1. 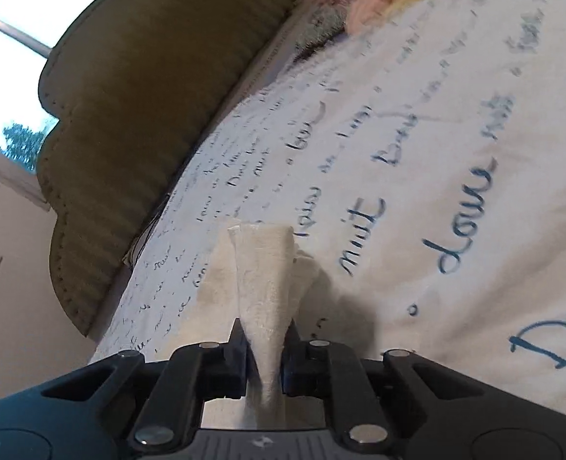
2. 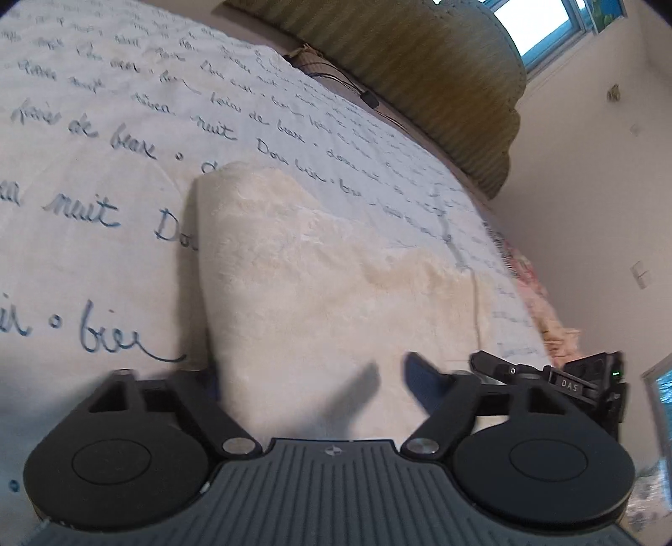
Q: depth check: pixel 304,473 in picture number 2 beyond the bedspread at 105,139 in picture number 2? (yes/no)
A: No
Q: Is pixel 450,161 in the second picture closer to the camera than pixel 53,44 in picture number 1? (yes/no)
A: No
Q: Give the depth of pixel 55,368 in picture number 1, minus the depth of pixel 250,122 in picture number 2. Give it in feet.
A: 3.4ft
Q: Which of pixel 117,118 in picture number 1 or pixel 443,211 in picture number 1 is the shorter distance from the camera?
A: Pixel 443,211 in picture number 1
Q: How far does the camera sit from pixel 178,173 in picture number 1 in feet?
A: 4.7ft
